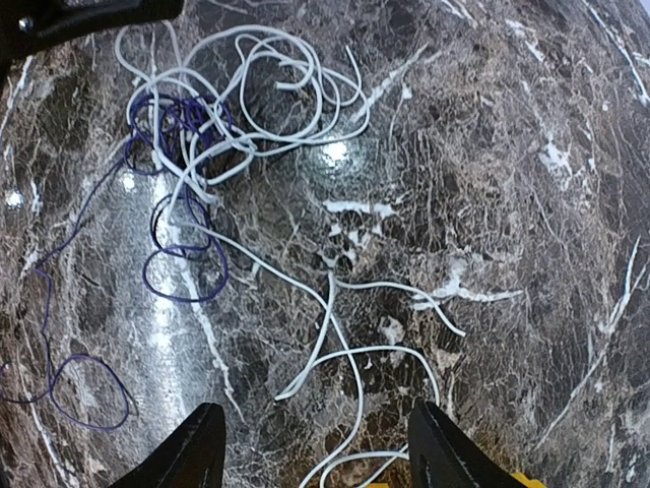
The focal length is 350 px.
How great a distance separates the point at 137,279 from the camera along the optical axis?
0.628 feet

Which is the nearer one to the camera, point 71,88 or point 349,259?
point 349,259

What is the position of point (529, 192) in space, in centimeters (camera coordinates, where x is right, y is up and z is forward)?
(13.5, 3.3, 18.9)

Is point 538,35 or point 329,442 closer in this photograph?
point 329,442

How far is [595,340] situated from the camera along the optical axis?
0.572ft

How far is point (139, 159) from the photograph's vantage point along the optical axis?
20.2cm

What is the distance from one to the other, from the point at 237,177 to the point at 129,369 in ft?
0.445

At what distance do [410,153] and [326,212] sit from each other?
0.062 meters

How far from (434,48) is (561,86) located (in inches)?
4.11

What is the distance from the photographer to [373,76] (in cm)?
20.3

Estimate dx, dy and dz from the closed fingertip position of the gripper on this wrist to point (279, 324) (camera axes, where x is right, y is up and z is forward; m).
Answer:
(-0.020, 0.009, 0.092)

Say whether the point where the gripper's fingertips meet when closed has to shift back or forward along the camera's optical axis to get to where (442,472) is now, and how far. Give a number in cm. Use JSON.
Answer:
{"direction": "back", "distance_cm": 2.3}

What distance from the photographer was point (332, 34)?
209mm

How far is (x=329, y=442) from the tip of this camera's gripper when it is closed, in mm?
102

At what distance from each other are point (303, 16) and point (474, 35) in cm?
12.6

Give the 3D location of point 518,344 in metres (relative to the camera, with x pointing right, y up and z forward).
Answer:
(0.121, -0.059, 0.178)

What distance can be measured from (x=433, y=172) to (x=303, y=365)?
0.132m

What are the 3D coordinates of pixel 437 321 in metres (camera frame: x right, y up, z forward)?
(0.067, -0.043, 0.182)

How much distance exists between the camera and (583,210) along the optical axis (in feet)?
0.610

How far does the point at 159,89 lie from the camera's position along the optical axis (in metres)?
0.208

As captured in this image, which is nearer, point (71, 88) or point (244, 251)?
point (244, 251)

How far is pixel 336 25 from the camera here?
0.210 metres

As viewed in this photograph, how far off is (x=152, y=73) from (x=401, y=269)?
21.4 cm

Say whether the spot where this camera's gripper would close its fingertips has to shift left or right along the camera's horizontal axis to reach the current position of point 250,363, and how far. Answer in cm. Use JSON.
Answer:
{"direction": "left", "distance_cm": 3.6}

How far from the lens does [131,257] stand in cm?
19.3
